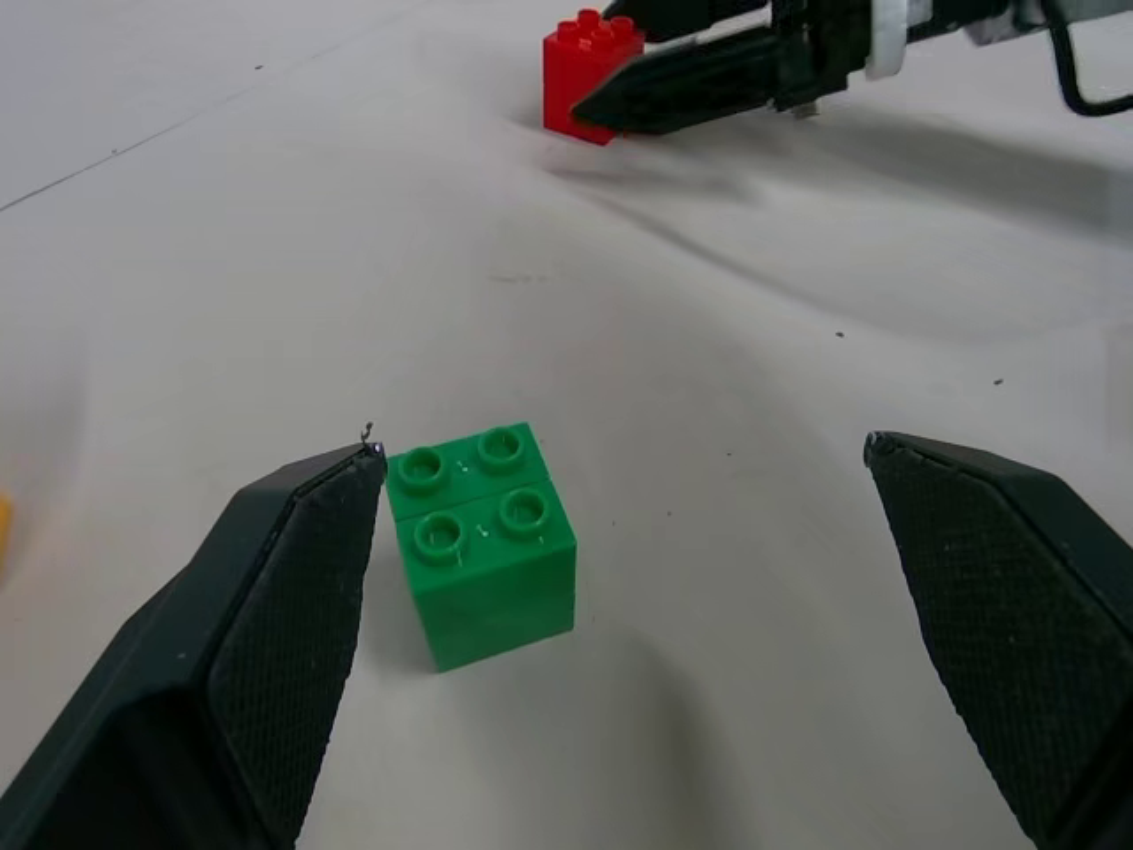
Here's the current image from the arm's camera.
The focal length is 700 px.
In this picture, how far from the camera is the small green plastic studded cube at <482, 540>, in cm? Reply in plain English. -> The small green plastic studded cube at <482, 540> has a depth from the camera of 13.1 centimetres.
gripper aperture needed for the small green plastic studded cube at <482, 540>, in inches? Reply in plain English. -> The small green plastic studded cube at <482, 540> measures 1.2 inches across.
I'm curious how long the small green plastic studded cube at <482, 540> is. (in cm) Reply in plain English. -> The overall length of the small green plastic studded cube at <482, 540> works out to 4.7 centimetres.
